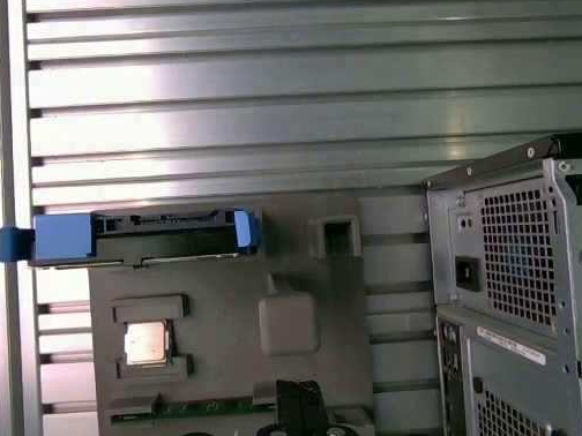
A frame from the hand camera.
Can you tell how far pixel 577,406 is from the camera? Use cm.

20.5 centimeters

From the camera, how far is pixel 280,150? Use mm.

372 millimeters

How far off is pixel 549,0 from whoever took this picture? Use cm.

39.1 centimeters

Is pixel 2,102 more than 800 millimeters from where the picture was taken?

no

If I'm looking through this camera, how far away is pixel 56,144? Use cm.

36.1 centimeters

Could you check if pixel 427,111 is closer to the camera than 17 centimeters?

no

